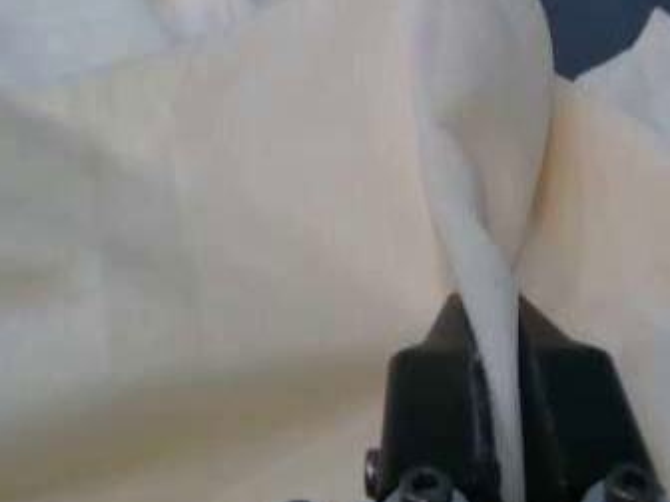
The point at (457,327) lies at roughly 4.7 inches from the camera.
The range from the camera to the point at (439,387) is 4.2 inches.
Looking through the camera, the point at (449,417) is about 3.9 inches away.
